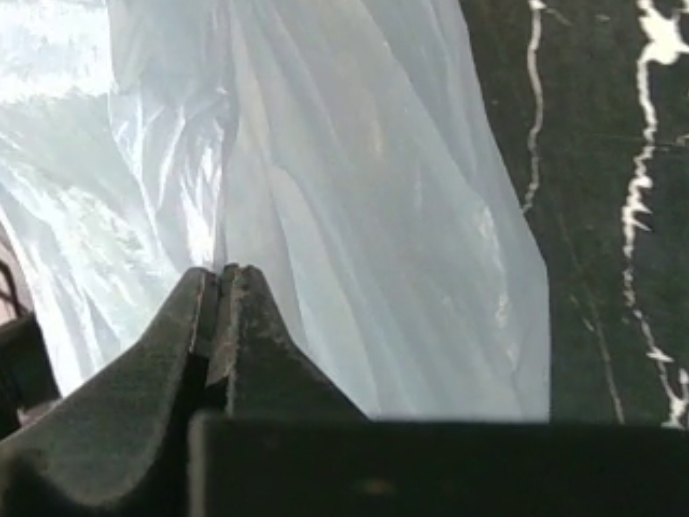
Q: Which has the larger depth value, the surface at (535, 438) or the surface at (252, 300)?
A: The surface at (252, 300)
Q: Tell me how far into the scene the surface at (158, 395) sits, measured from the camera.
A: 9.0cm
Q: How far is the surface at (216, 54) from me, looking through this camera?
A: 19.2cm
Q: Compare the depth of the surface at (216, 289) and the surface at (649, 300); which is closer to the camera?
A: The surface at (216, 289)
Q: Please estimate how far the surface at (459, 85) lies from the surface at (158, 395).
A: 13.6cm
